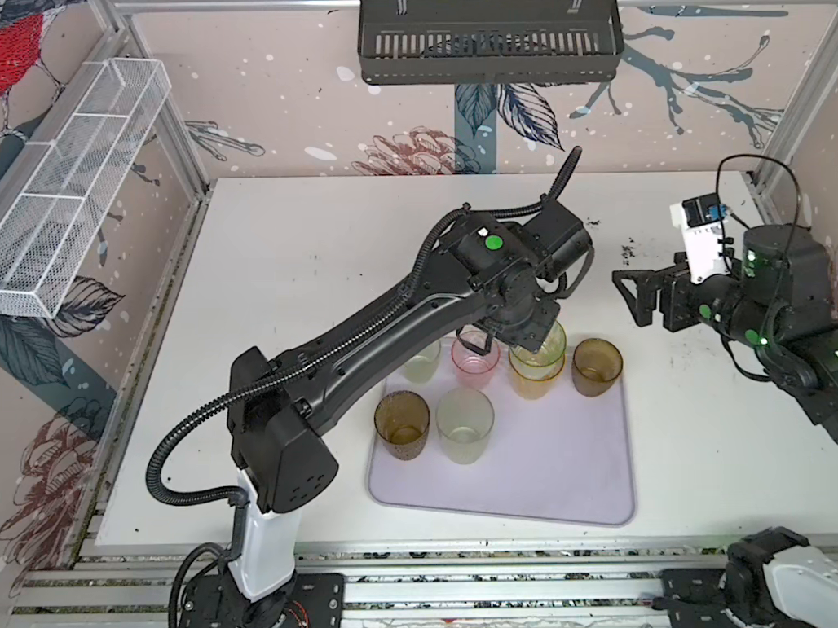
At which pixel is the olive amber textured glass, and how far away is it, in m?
(403, 423), 0.875 m
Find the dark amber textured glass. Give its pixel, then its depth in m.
(597, 363), 0.918 m
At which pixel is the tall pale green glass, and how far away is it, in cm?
(464, 414), 81.4 cm
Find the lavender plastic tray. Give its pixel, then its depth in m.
(561, 456), 0.865 m
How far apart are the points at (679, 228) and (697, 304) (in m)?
0.083
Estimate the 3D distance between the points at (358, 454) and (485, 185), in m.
0.582
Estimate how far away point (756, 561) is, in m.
0.644
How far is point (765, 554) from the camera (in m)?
0.647
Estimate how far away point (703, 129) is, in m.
1.190
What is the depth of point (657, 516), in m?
0.809
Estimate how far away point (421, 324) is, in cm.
49.4
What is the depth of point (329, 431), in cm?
47.1
